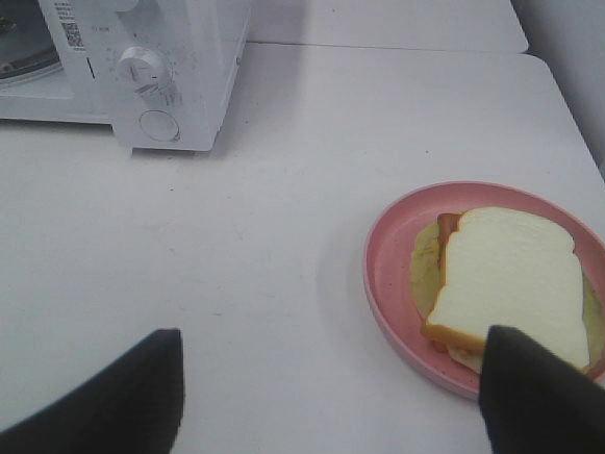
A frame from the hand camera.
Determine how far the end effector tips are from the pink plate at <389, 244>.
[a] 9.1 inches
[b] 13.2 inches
[b] 13.2 inches

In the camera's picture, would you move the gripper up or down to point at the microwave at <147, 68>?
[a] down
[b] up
[b] up

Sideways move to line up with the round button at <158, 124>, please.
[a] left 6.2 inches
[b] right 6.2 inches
[a] left 6.2 inches

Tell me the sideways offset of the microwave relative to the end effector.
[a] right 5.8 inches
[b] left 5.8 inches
[b] left 5.8 inches

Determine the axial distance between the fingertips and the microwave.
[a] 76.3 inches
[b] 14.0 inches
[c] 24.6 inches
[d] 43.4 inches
[b] 14.0 inches

